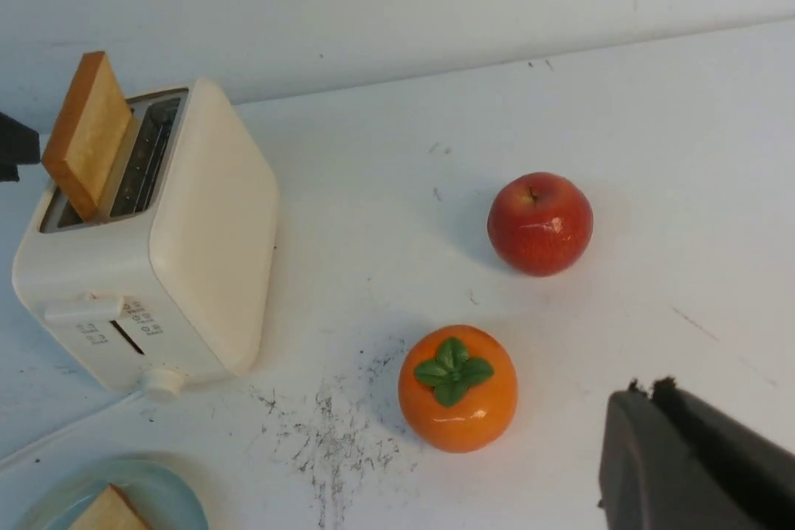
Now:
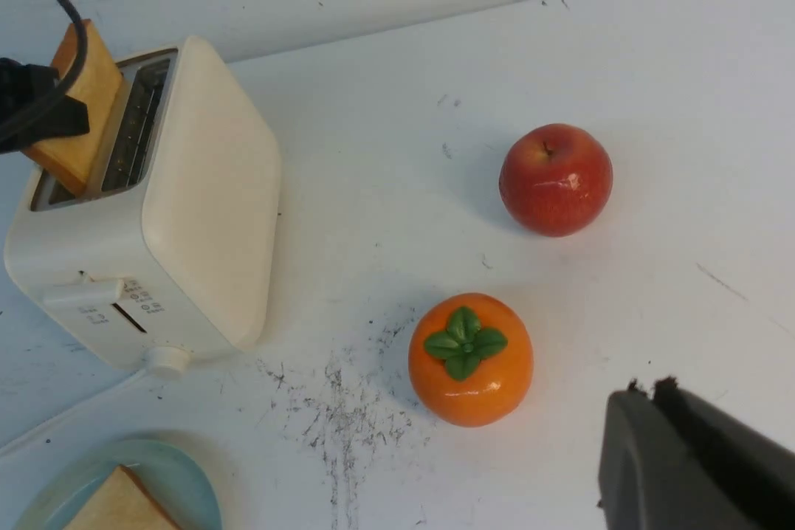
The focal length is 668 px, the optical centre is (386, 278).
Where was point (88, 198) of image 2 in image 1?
[97, 223]
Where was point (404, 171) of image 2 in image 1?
[397, 211]
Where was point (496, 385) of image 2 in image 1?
[482, 412]
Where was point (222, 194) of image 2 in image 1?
[225, 224]
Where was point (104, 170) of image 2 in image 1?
[113, 197]
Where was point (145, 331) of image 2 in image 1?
[142, 352]
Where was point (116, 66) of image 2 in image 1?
[127, 102]
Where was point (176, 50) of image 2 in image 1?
[186, 90]
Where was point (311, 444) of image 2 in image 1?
[301, 468]
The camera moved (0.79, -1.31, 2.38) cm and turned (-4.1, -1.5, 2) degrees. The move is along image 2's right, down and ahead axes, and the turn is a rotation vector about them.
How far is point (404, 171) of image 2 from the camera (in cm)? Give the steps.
Same point in image 1: (397, 211)
Lens distortion: small
With the camera's turn undone = (397, 211) rotated by (4.1, 1.5, -2) degrees = (411, 162)
Shift in y = 162 − 171 = -9 px, too small to triangulate
Estimated depth ≈ 61.9 cm
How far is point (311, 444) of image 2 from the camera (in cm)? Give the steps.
Same point in image 1: (301, 468)
Lens distortion: small
With the camera's turn undone = (301, 468) rotated by (4.1, 1.5, -2) degrees = (326, 419)
Shift in y = 419 − 444 = -25 px
Pixels from centre = 419 − 278 = 141 px
Depth = (focal length × move down − pixels from centre × move ahead) ÷ shift = (668 × (-1.31) − 141 × 2.38) ÷ (-25) = (-875.08 − 335.58) ÷ (-25) = -1210.66 ÷ (-25) = 48.4 cm
